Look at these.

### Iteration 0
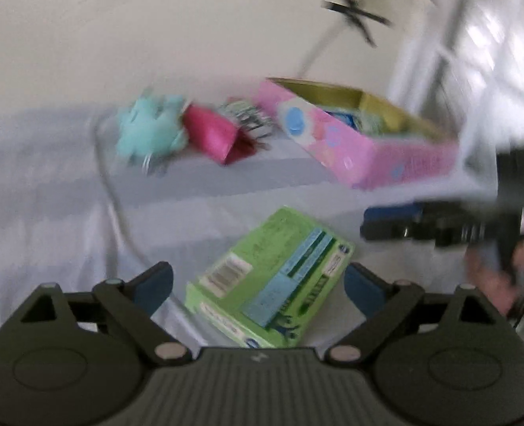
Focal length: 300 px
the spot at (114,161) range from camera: 33.2 centimetres
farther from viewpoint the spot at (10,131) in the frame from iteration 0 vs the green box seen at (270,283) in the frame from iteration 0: the spot at (10,131) in the frame from iteration 0

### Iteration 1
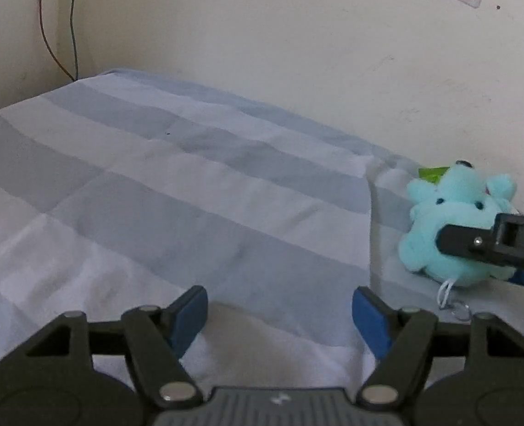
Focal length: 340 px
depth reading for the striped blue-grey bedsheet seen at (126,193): 22.4 centimetres
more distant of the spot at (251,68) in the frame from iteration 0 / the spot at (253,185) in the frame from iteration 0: the spot at (251,68) in the frame from iteration 0
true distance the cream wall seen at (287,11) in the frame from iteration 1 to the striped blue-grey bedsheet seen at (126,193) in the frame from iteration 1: 28.7 centimetres
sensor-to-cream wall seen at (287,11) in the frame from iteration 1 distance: 35.4 centimetres
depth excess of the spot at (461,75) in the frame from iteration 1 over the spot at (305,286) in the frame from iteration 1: 13.4 centimetres
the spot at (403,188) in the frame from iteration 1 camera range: 31.5 centimetres
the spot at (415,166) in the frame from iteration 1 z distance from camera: 37.6 centimetres
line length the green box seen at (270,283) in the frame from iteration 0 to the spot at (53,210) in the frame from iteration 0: 22.6 centimetres
